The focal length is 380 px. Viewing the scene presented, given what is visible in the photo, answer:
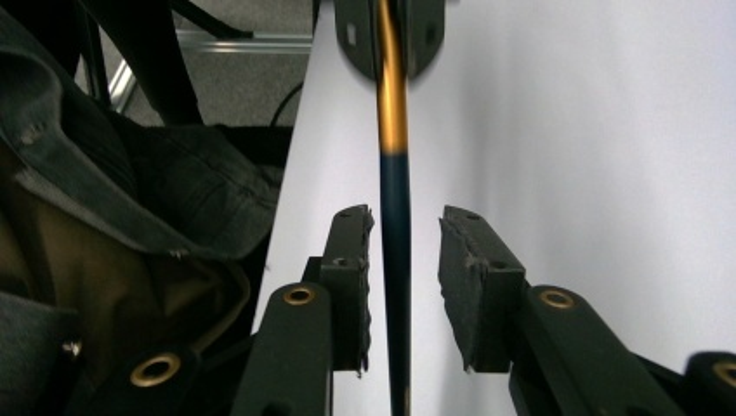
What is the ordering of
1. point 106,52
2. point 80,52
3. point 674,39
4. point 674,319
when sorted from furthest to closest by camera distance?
point 106,52
point 80,52
point 674,39
point 674,319

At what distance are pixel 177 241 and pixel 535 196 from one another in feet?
0.756

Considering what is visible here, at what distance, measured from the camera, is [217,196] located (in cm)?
31.9

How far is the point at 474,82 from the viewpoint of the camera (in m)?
0.254

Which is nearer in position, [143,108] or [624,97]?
[624,97]

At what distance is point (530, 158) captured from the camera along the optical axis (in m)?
0.224

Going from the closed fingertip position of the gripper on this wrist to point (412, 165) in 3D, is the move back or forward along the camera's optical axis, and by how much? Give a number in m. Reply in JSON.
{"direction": "forward", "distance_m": 0.116}

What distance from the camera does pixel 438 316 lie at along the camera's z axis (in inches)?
7.38

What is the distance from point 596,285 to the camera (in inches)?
7.41

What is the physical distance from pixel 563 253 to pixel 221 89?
3.934 ft

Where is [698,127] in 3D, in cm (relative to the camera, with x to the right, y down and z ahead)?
(19.9, -4.9, 22.5)

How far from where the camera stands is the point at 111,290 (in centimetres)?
25.2

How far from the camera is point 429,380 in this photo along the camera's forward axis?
0.175m

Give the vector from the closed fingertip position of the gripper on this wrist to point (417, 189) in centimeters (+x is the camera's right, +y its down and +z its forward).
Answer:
(2.0, -1.7, 10.8)

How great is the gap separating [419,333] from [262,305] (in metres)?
0.081

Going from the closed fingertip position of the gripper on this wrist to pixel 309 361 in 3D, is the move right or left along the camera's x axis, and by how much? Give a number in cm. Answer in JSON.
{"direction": "left", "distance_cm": 1.7}

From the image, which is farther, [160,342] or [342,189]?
[160,342]

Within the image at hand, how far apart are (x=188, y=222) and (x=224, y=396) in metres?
0.276

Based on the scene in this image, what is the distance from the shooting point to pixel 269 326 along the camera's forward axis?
63 millimetres

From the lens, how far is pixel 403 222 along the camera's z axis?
0.079m

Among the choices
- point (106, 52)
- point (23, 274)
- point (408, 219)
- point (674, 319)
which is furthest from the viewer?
point (106, 52)

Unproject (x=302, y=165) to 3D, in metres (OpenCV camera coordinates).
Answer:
(-0.040, -0.027, 0.235)

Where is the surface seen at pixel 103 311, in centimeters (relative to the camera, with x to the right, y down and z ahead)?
(-17.4, 6.8, 24.6)

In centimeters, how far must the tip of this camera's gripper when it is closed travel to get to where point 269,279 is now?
11.4

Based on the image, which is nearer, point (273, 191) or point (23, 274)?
point (23, 274)

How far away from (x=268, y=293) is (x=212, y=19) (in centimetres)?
129.9
